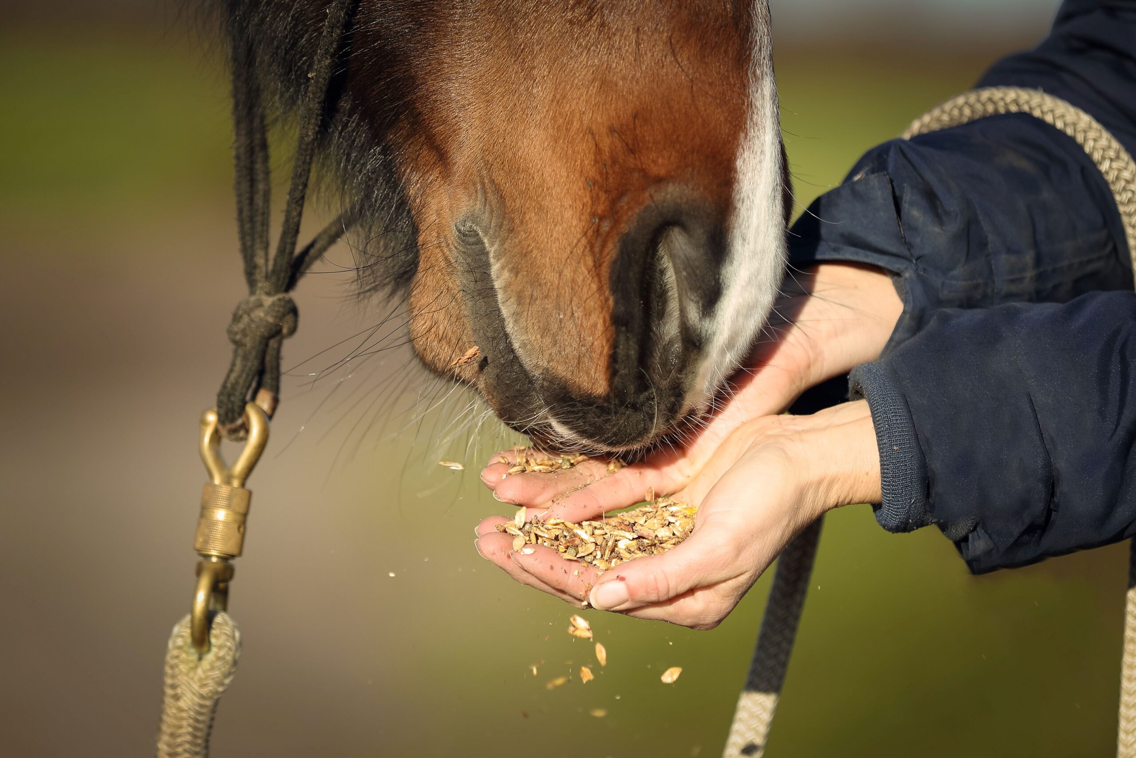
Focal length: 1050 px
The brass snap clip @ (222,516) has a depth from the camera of 16 inches.
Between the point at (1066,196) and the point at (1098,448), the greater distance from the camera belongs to the point at (1066,196).
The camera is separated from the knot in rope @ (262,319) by 18 inches.
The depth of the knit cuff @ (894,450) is 16 inches.
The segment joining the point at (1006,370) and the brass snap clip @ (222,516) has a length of 12 inches.
